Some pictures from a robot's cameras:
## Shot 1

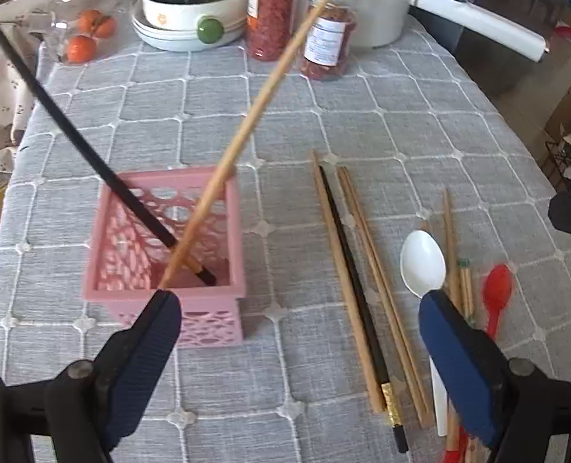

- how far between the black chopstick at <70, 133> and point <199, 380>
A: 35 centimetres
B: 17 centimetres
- B
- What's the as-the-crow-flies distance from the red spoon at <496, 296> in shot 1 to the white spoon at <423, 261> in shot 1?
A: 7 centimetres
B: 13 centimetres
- A
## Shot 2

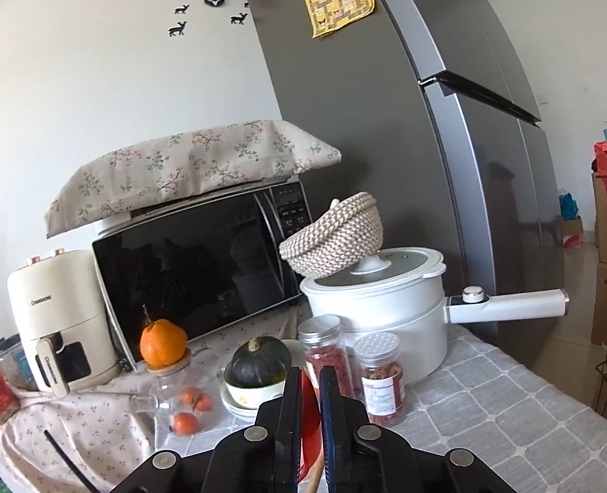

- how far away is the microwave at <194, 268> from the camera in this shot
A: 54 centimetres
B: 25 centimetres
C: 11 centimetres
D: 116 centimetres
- A
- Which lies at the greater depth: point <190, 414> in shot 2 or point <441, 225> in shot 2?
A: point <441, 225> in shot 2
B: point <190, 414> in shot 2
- A
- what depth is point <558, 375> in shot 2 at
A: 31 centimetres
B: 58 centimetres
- B
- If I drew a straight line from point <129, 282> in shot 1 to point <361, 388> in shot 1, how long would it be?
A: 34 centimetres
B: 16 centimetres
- B
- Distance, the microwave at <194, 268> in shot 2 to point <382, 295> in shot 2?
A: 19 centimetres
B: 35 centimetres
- B
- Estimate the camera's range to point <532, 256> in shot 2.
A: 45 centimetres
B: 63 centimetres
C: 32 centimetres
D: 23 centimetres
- B
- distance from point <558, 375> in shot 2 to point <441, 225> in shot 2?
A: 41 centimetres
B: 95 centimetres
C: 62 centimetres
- C
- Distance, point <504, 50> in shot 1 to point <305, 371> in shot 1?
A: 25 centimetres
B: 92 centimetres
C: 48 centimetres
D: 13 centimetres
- B
